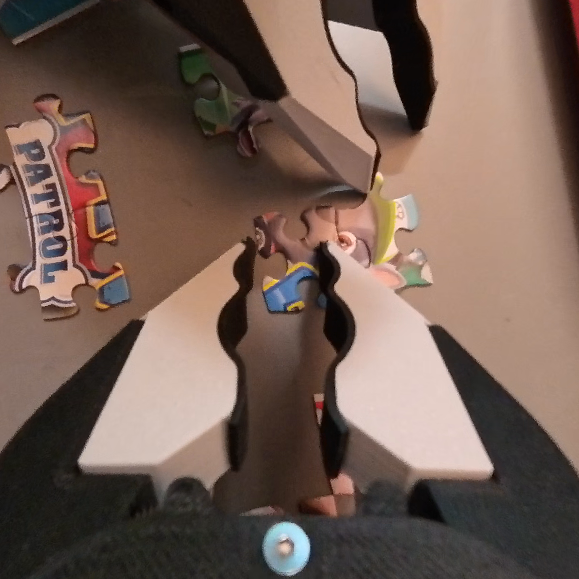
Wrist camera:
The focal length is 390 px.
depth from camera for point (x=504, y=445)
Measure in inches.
Somewhere near 2.7 in.
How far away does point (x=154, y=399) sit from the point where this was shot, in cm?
Point (x=154, y=399) sits about 7.4 cm away.
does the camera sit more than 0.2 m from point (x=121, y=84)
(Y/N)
N
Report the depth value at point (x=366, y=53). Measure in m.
Roughly 0.163 m.
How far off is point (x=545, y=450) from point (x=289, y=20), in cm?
Best guess: 10.5 cm.
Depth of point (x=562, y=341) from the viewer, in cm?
Maybe 16.4 cm.
